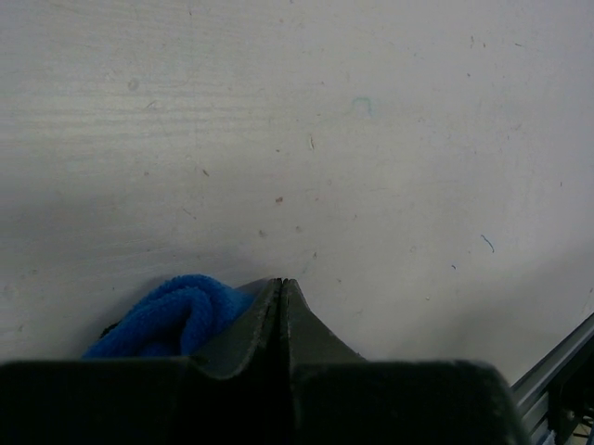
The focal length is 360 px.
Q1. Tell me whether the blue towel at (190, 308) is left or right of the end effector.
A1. Left

